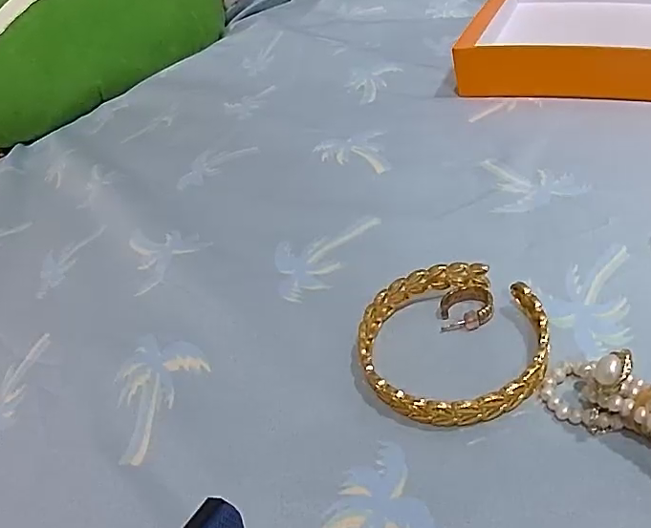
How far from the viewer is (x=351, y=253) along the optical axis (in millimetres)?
232

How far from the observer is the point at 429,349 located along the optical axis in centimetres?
18.0

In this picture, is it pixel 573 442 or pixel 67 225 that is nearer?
pixel 573 442

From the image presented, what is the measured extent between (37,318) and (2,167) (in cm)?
29.1

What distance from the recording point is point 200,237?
0.900 feet

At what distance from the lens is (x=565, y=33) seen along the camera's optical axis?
14.77 inches

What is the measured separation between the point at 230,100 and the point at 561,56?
0.24 m

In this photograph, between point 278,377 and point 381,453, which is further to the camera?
point 278,377

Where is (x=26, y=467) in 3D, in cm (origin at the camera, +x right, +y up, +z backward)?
(-11.7, -7.0, -19.3)

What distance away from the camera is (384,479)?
0.487 feet

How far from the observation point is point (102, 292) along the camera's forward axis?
0.26m

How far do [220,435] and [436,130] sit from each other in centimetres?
19.6

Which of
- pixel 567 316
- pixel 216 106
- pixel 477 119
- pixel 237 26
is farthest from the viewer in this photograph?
pixel 237 26

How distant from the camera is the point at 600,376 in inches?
5.37

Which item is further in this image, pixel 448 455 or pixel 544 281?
pixel 544 281

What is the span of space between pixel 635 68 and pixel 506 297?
0.17m

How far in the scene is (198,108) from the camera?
0.43 meters

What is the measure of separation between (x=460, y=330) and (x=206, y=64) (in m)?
0.41

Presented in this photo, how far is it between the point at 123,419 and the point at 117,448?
12 millimetres

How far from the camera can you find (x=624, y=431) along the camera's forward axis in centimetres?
13.6

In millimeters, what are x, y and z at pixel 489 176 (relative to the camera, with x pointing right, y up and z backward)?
(71, 40, -251)

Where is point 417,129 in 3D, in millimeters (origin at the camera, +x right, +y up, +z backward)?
(47, 72, -307)

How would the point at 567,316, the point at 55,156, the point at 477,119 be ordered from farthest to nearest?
1. the point at 55,156
2. the point at 477,119
3. the point at 567,316
